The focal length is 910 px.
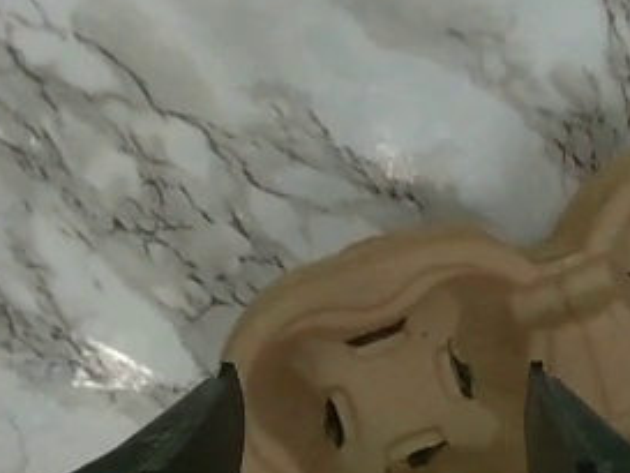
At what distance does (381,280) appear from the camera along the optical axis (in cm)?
24.9

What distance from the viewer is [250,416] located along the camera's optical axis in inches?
9.90

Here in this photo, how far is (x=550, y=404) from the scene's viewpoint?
4.82 inches

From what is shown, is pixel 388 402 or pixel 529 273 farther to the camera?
pixel 388 402

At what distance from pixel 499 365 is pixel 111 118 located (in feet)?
0.495

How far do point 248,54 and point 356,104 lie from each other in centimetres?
4.0

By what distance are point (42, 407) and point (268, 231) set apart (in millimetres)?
101

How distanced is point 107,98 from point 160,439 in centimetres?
21.4

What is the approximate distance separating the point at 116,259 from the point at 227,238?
3.8 centimetres

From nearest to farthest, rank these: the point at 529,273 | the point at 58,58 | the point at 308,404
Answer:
the point at 529,273, the point at 308,404, the point at 58,58

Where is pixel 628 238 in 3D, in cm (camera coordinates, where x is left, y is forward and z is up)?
(-10.4, 29.2, -0.1)

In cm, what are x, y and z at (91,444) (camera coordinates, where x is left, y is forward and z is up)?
(7.9, 33.0, -7.4)

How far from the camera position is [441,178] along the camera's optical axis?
12.46 inches

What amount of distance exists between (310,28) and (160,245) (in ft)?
0.294

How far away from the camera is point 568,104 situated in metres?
0.313

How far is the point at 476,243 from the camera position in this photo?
25.1 centimetres

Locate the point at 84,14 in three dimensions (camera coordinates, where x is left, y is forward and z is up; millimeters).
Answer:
(74, 306, 71)

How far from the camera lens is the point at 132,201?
1.038 ft

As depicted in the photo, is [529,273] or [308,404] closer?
[529,273]

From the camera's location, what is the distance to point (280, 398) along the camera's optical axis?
0.881 feet

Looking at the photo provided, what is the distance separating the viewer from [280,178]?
1.036ft

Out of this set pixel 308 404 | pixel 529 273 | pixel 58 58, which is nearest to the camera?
pixel 529 273

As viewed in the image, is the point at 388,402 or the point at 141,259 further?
the point at 141,259
